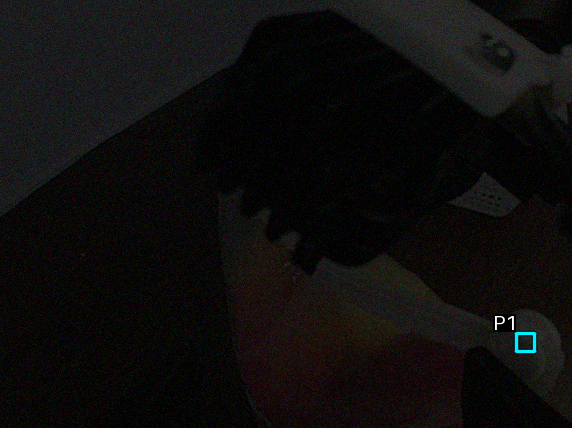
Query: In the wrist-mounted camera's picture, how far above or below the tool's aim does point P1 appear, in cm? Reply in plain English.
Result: In the wrist view, the vertical jog that puts the tool tip in line with point P1 is 1.5 centimetres up.
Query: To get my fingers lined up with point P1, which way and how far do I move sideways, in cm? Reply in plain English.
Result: The off-center distance of point P1 from the gripper centerline is 4.4 centimetres right.
